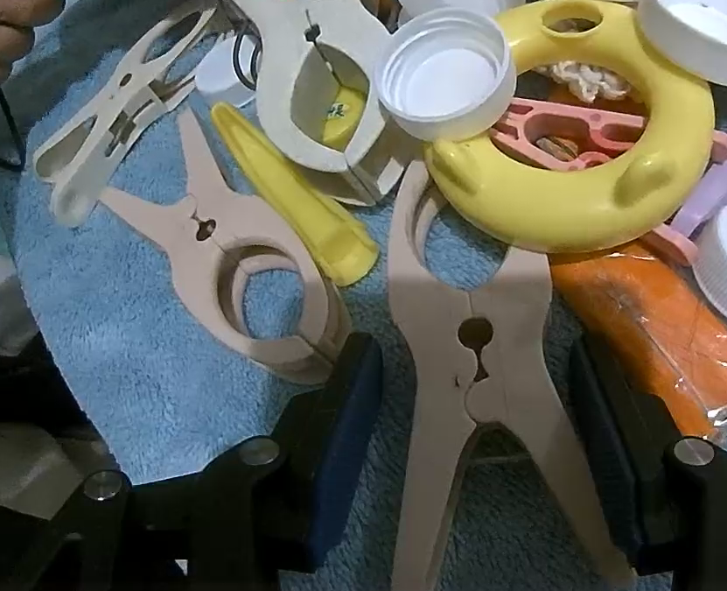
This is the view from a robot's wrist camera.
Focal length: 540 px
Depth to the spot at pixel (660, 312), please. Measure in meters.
0.105 m

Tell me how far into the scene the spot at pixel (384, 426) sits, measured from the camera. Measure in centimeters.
12.9 cm

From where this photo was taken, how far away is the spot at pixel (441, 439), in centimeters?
10.7 cm

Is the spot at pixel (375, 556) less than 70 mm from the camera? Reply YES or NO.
NO

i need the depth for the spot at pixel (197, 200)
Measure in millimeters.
158 mm

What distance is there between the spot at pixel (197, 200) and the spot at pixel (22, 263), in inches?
4.7 in

